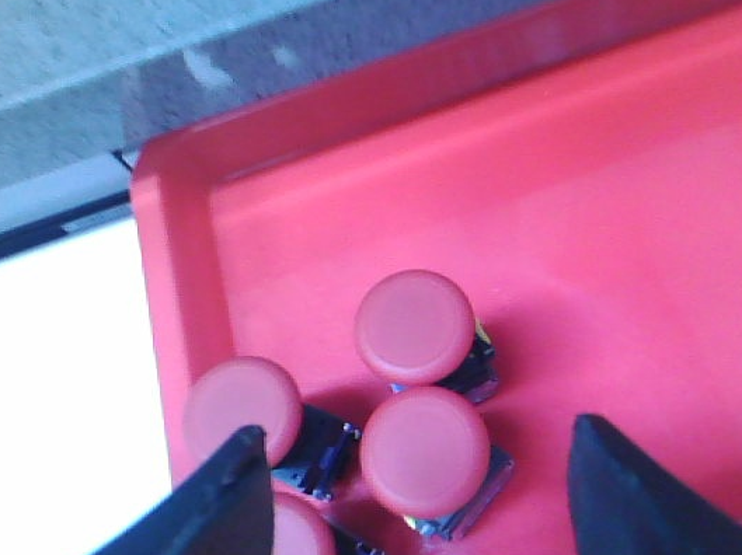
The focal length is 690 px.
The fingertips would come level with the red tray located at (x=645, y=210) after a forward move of 19.2 cm.
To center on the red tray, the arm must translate right.
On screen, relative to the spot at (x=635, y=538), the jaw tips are higher.
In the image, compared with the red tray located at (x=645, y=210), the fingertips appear lower.
